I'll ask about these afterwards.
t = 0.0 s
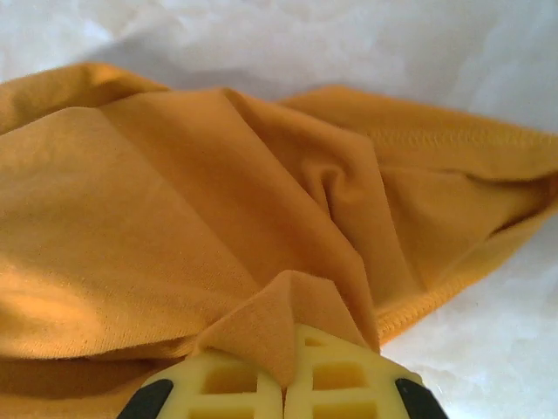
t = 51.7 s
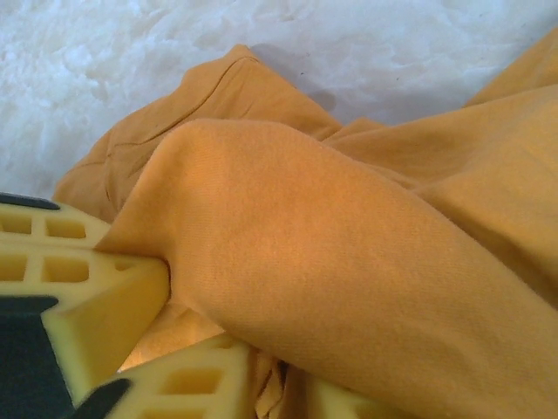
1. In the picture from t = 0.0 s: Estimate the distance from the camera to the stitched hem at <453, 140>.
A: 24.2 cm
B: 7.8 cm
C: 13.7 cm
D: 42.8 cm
C
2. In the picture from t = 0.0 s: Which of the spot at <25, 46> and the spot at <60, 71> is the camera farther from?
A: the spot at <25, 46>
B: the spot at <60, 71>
A
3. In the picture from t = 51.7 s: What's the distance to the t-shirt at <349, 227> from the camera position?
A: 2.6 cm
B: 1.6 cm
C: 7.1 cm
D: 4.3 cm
C
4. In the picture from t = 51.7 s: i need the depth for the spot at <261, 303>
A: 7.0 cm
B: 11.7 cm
A
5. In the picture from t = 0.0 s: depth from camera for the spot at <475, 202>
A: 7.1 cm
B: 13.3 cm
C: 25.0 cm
B
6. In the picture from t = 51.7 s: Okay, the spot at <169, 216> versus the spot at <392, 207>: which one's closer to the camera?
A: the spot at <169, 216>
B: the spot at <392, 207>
B
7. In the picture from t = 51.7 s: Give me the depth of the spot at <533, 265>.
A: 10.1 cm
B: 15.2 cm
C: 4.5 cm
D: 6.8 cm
A
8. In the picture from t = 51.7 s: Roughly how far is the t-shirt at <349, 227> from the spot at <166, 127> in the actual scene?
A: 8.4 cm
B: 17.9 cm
B
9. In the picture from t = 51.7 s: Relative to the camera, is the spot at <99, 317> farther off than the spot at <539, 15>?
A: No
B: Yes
A
